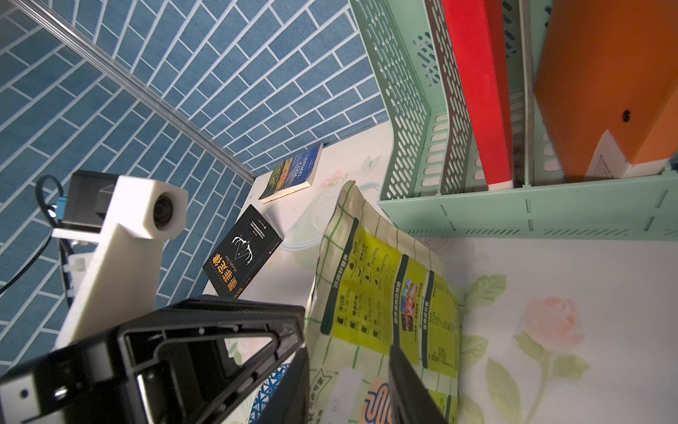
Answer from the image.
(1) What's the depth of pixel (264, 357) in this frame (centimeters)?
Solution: That's 14.2 cm.
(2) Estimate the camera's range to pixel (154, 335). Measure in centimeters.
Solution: 13.0 cm, roughly.
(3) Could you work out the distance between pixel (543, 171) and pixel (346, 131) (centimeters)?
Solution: 48.1 cm
